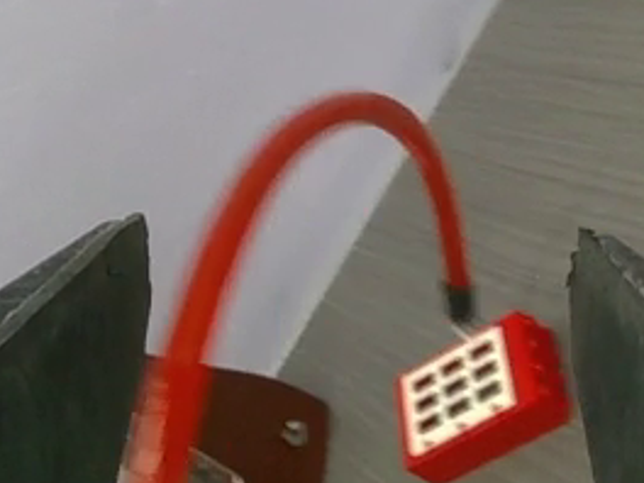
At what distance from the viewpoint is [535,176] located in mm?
718

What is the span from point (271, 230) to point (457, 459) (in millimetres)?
309

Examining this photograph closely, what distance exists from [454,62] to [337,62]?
97 millimetres

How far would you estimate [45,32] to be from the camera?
0.745 metres

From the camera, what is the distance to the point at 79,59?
0.762 meters

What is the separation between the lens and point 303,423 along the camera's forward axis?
2.385 feet

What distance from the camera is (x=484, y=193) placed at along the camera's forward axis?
74.8 centimetres

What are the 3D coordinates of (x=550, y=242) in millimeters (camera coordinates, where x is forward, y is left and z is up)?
(678, -147, 0)

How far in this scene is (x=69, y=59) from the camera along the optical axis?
0.758m

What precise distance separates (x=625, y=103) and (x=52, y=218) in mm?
416

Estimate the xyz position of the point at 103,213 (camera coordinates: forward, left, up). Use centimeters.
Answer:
(80.2, 16.3, 2.2)

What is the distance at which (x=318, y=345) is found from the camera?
799 millimetres

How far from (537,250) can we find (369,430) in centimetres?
16.4

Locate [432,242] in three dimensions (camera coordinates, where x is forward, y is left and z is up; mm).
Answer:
(763, -80, 0)

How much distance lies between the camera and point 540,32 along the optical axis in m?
0.792

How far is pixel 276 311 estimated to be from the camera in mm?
899
